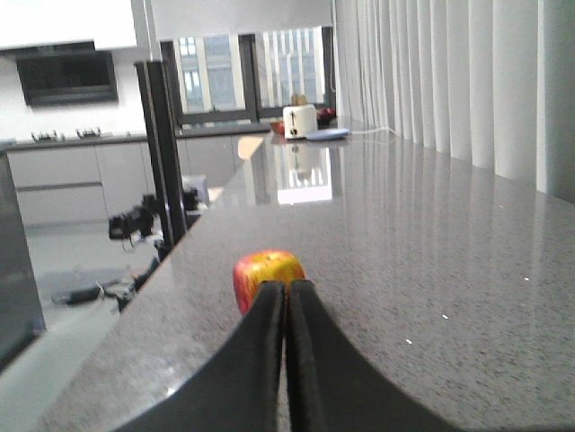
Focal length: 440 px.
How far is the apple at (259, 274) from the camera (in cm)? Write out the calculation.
Actual size ≈ 6.7 cm
Endpoints: (233, 290), (295, 255)
Size in pixels = √((295 - 233)² + (290 - 255)²) = 71 px
Distance from the camera = focal length · actual size / size in pixels = 440 · 6.7 / 71 = 41.5 cm
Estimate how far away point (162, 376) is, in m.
0.359
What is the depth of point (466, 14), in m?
1.150
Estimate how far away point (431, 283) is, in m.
0.487
